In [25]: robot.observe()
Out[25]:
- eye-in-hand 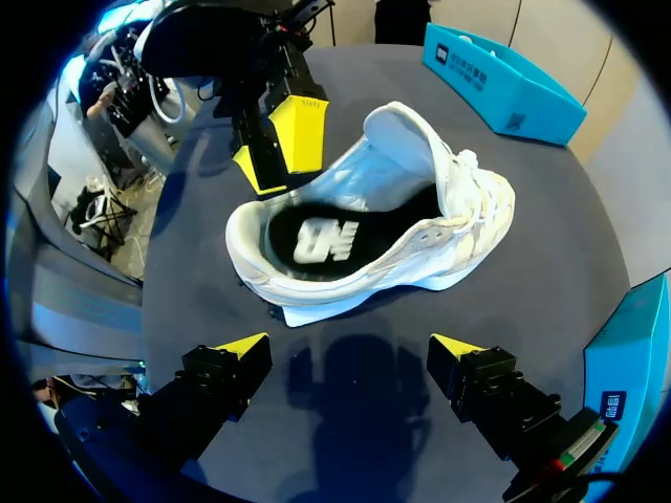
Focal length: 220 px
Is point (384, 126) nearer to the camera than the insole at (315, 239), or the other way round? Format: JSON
{"answer": "point (384, 126)"}

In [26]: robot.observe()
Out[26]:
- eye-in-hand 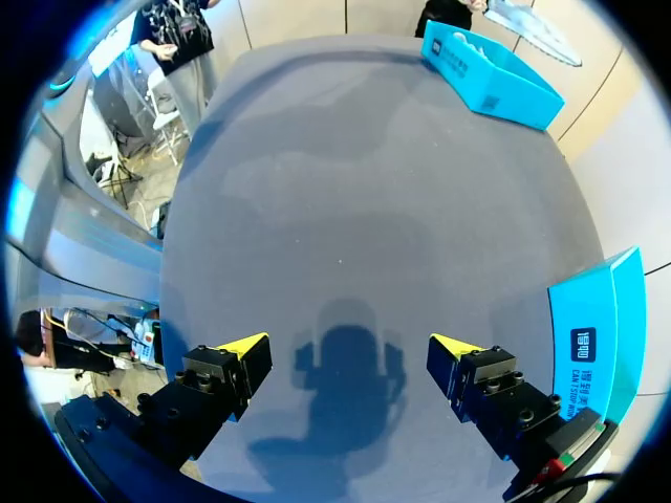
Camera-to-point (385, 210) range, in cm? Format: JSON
{"answer_cm": 29.5}

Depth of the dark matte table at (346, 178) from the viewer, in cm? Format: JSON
{"answer_cm": 31.0}

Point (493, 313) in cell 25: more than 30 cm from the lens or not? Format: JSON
{"answer": false}

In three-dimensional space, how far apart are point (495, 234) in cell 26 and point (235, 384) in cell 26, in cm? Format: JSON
{"answer_cm": 35.8}

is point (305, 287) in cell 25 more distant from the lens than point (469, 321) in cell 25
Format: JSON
{"answer": false}

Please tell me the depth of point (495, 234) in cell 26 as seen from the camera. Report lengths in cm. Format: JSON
{"answer_cm": 28.7}

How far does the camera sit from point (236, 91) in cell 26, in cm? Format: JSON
{"answer_cm": 40.0}

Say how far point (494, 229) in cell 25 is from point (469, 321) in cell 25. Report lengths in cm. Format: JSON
{"answer_cm": 9.7}

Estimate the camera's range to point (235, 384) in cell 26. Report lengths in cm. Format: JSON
{"answer_cm": 6.7}

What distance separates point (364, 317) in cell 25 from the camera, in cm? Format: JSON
{"answer_cm": 20.9}

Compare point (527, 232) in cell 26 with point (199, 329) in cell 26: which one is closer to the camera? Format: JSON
{"answer": "point (199, 329) in cell 26"}

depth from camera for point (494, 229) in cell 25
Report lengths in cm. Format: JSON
{"answer_cm": 17.5}

